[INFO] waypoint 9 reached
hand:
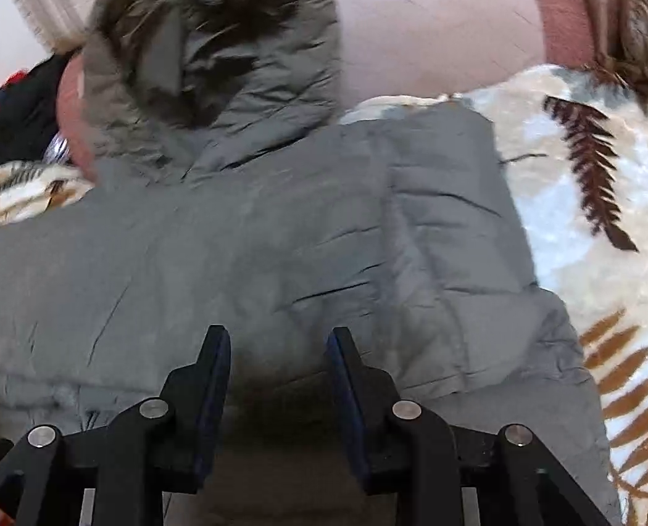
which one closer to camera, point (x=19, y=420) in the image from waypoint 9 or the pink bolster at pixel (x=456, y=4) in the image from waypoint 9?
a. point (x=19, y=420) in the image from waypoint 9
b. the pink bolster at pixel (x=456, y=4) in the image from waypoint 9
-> a
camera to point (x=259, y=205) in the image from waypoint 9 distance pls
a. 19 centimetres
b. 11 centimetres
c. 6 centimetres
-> a
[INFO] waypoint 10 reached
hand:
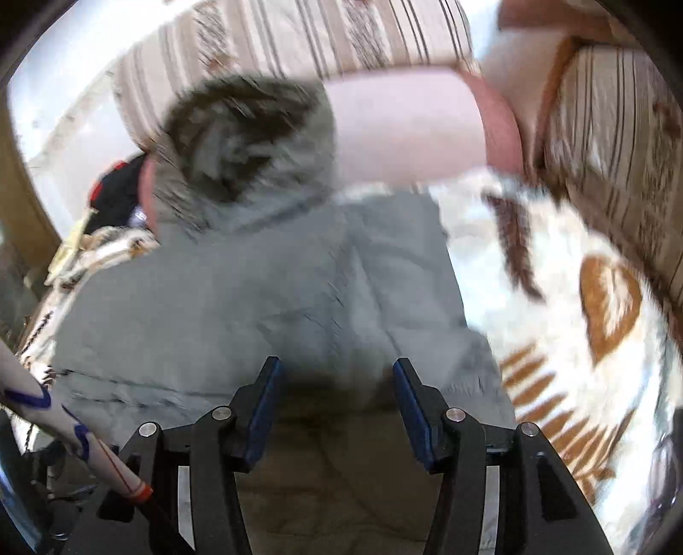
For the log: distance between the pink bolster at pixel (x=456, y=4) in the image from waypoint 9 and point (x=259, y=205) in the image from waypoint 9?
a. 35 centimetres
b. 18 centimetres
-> a
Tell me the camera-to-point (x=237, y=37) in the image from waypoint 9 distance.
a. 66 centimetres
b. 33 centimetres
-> b
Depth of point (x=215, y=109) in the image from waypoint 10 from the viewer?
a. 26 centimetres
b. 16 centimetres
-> a
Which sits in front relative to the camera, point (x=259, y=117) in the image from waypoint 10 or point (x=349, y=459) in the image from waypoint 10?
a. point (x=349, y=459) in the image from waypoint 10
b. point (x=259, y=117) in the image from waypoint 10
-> a
